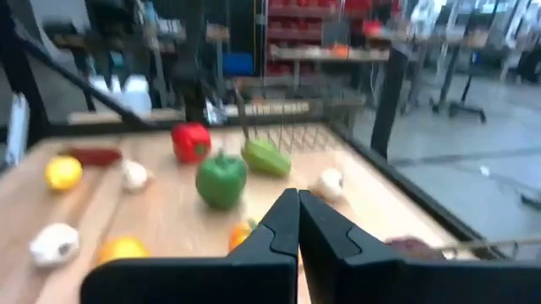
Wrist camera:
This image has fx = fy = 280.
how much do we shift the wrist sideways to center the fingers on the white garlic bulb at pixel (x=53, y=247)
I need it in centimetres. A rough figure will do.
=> Best guess: 27 centimetres left.
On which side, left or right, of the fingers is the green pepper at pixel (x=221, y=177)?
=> For the green pepper at pixel (x=221, y=177), it's left.
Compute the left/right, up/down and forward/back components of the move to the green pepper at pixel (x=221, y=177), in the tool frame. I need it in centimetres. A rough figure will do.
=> Move the gripper 9 centimetres left, 12 centimetres down and 27 centimetres forward.
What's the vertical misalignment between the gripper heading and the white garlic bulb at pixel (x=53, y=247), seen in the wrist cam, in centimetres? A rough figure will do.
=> Estimate: 16 centimetres down.
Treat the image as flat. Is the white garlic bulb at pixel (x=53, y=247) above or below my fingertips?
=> The white garlic bulb at pixel (x=53, y=247) appears below the fingertips in the image.
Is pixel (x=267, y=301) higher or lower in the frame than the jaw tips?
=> In the frame, pixel (x=267, y=301) appears lower than the jaw tips.
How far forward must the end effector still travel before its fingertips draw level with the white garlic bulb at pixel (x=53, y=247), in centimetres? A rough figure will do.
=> Approximately 16 centimetres.
